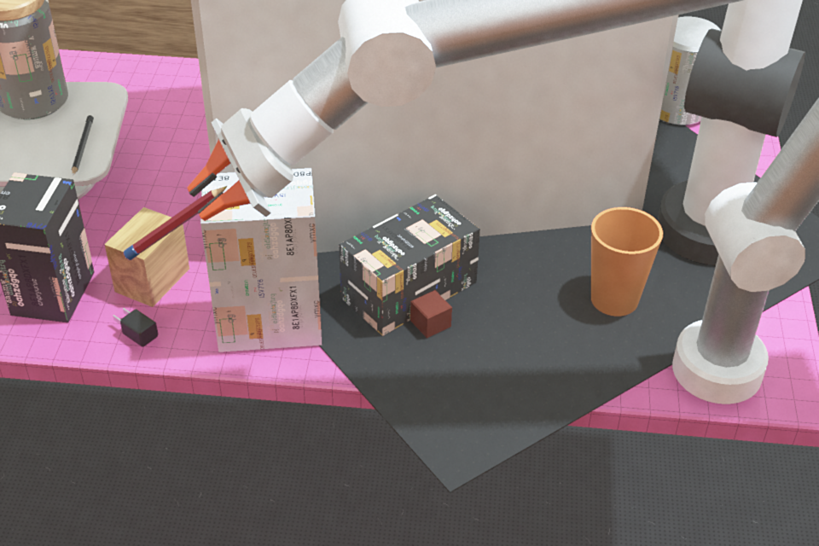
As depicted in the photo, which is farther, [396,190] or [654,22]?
[396,190]

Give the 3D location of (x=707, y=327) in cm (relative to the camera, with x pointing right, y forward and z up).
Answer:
(27.2, 110.4, -4.9)

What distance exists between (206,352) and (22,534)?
3.579 feet

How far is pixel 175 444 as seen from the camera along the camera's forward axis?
2232 millimetres

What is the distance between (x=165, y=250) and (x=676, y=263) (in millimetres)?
528

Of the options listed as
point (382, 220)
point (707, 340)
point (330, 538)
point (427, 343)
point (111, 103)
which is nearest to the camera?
point (707, 340)

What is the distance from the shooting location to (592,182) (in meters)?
1.27

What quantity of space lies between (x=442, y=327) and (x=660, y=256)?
260 mm

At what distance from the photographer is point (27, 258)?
1146 millimetres

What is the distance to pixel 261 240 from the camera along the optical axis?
1079 millimetres

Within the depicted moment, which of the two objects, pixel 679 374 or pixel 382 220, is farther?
pixel 382 220

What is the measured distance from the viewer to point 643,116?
1.23m

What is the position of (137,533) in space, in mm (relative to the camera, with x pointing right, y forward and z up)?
(-470, 2089, -450)

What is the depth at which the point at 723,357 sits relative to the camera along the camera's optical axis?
1110 millimetres

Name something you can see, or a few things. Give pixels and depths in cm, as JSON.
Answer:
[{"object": "pencil", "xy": [171, 224], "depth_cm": 93.2}, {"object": "cup", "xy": [619, 267], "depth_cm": 115.9}]

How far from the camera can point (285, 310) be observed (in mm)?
1142

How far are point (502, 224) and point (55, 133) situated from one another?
19.52 inches

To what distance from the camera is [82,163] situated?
1278 mm
